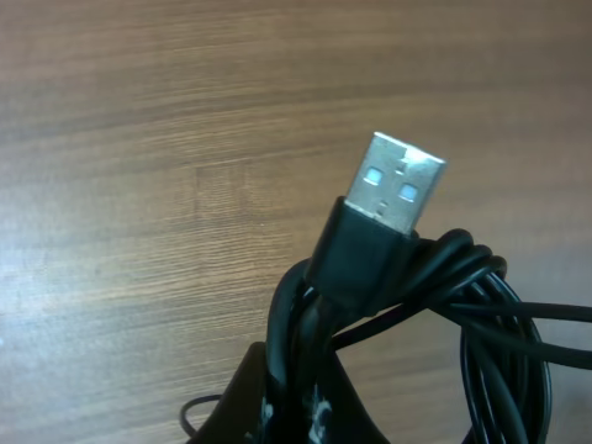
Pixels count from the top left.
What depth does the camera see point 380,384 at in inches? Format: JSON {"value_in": 11.5}
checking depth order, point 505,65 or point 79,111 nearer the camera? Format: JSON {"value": "point 79,111"}
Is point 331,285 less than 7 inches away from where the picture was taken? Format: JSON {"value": true}
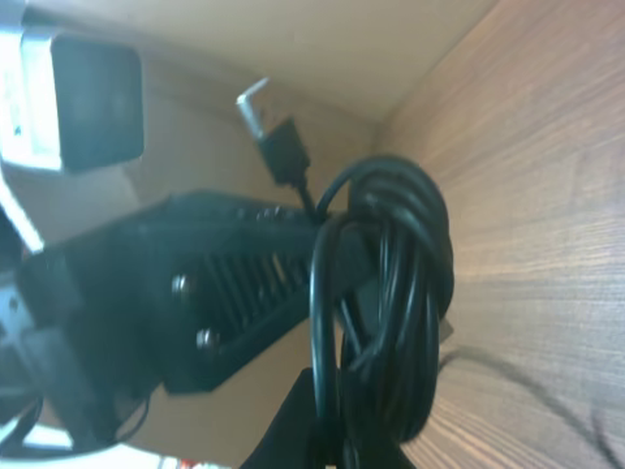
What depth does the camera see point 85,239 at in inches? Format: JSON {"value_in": 5.1}
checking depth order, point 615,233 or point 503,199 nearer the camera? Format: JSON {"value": "point 615,233"}
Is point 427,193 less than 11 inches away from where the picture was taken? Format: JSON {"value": true}
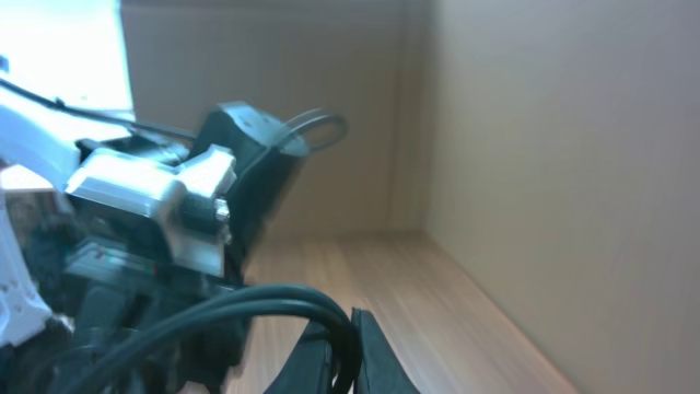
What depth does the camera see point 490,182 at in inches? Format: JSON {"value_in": 29.6}
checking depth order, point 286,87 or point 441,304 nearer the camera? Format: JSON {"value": "point 441,304"}
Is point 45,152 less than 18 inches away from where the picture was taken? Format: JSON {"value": true}
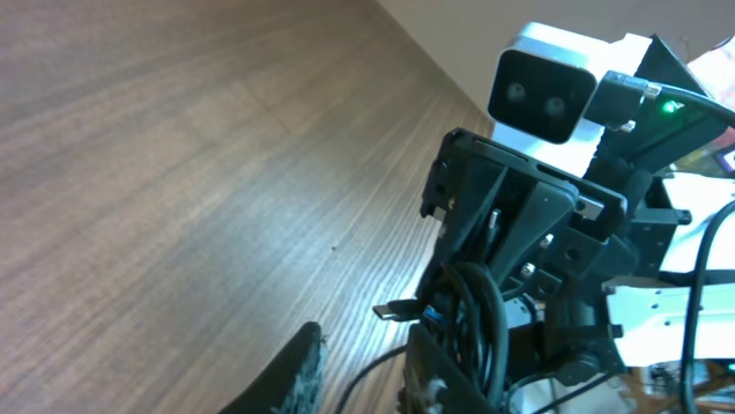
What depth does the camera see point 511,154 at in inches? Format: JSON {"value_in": 7.5}
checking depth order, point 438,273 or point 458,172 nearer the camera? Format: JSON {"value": "point 438,273"}
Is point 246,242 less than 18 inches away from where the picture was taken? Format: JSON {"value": true}
